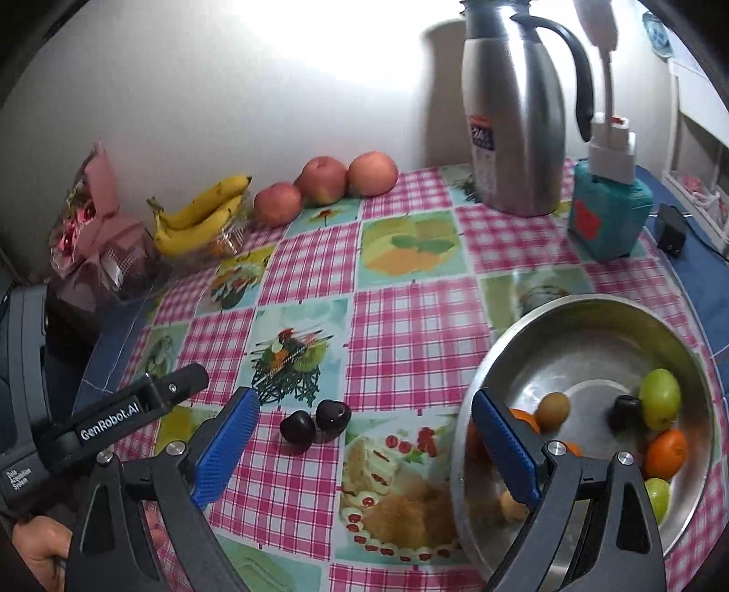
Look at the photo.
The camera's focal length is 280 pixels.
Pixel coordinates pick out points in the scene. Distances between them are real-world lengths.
The estimated distance from the spot at pixel column 488, row 281 to the spot at pixel column 391, row 549 is 234 mm.
The estimated distance from the spot at pixel column 465, row 161 to the spot at pixel column 433, row 497 is 449 mm.
The estimated distance from the spot at pixel column 487, row 394 to the spot at pixel column 260, row 490 is 194 mm.
